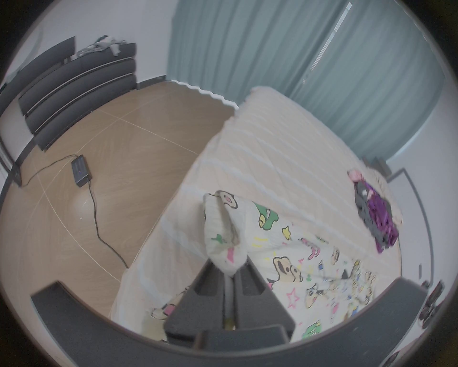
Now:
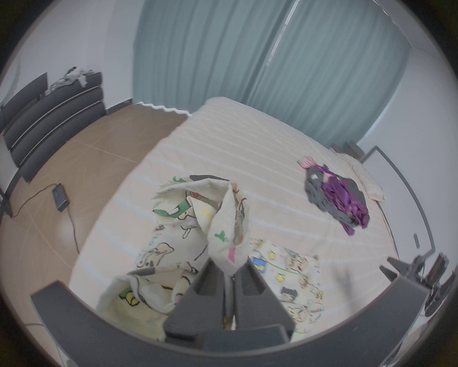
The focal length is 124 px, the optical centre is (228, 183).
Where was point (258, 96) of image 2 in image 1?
[302, 93]
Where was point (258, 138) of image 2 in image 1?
[316, 142]
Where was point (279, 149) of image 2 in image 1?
[333, 156]
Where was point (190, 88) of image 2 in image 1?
[231, 72]
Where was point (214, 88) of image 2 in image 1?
[257, 77]
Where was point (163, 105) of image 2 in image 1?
[199, 87]
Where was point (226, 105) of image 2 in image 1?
[277, 97]
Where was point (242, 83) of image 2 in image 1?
[288, 76]
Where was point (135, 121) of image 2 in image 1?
[169, 98]
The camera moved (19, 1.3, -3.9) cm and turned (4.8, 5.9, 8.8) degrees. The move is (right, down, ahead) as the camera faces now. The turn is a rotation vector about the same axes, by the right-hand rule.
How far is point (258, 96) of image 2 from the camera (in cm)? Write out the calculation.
Match in image 1: (302, 93)
Lens distortion: too large to triangulate
Estimated depth ≈ 118.0 cm
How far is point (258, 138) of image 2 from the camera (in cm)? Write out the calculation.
Match in image 1: (316, 142)
Lens distortion: too large to triangulate
Estimated depth ≈ 60.4 cm
